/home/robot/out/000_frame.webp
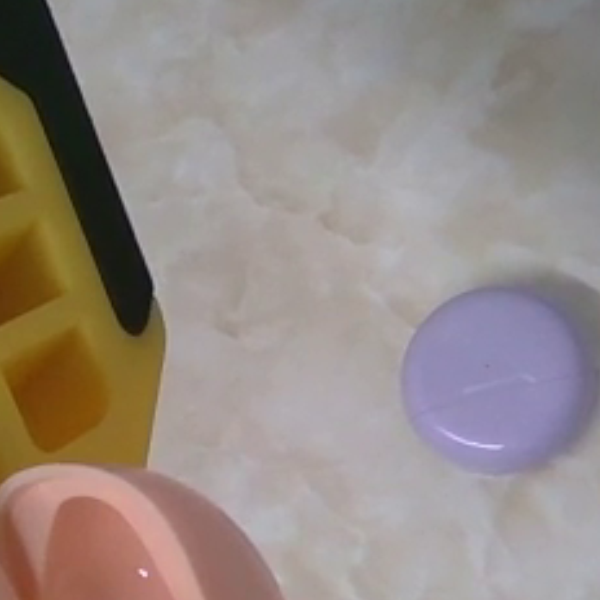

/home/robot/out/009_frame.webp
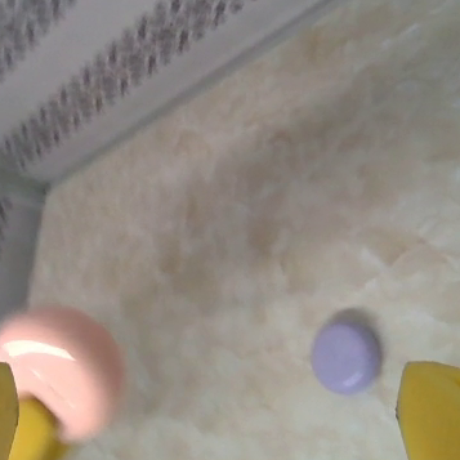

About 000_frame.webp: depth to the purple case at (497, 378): 256 mm
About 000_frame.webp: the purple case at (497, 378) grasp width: 49 mm
